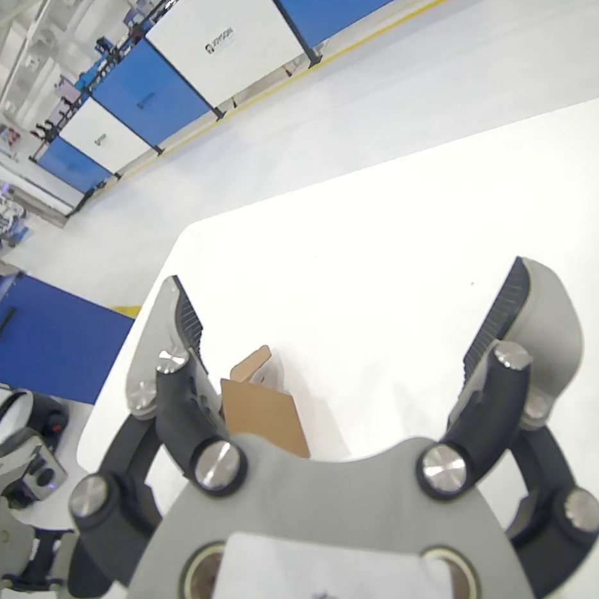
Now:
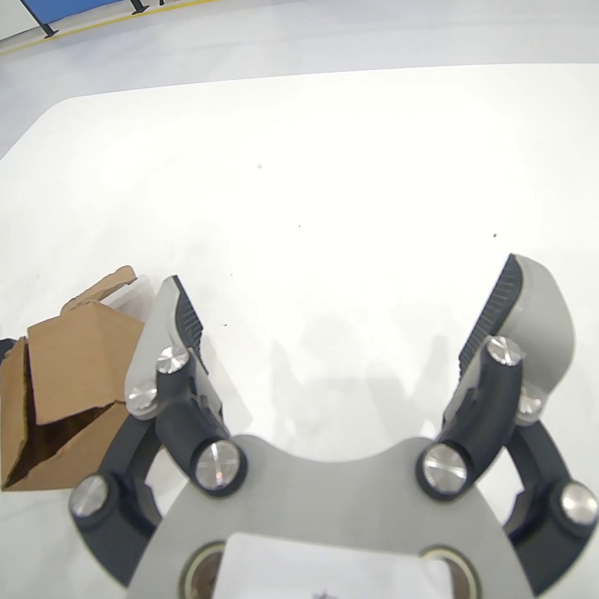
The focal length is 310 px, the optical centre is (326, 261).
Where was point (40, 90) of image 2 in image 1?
[161, 198]
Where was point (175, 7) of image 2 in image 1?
[246, 106]
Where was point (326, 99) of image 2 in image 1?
[351, 196]
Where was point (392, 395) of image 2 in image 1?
[403, 405]
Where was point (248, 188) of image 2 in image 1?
[308, 275]
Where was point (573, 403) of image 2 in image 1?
hidden
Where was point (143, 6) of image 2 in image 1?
[223, 113]
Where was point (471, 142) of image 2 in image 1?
[452, 212]
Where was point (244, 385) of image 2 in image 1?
[317, 406]
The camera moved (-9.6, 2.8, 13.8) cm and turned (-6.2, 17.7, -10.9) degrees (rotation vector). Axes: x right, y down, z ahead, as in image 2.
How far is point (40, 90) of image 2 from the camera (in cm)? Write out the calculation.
Match in image 1: (161, 198)
Lens distortion: too large to triangulate
Estimated depth: about 253.8 cm
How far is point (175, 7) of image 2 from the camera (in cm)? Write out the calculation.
Match in image 1: (246, 106)
Lens distortion: too large to triangulate
Estimated depth: about 287.0 cm
